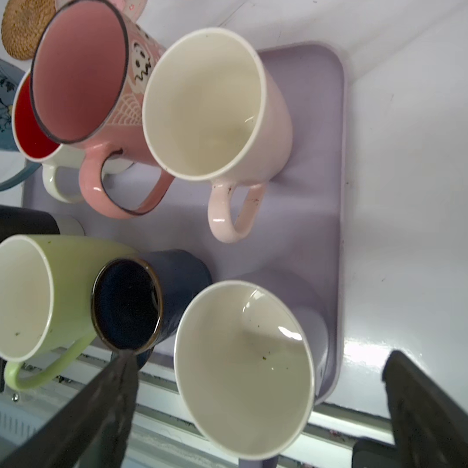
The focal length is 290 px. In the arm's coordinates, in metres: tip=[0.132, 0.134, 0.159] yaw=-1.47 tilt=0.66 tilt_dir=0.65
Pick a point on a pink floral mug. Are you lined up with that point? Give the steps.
Pink floral mug: pixel (95, 58)
Spot straight below the gripper: (300, 312)
Gap right in the image ≈ -0.139 m
Gap up in the image ≈ 0.153 m
Image right, in the arm's axes = (cos(yaw), sin(yaw)) = (cos(-1.47), sin(-1.47)) = (0.101, -0.995)
Image up, in the arm's axes = (-sin(yaw), cos(yaw)) = (0.995, 0.101)
Move = gap right · image right + gap up · image up = -0.139 · (0.101, -0.995) + 0.153 · (0.995, 0.101) = (0.138, 0.154) m
Target = tip + move = (0.132, 0.134) + (0.138, 0.154) = (0.270, 0.288) m
Distance to move = √(0.138² + 0.154²) = 0.207 m
Lined up (within 0.02 m)? 0.207 ≥ 0.02, so no
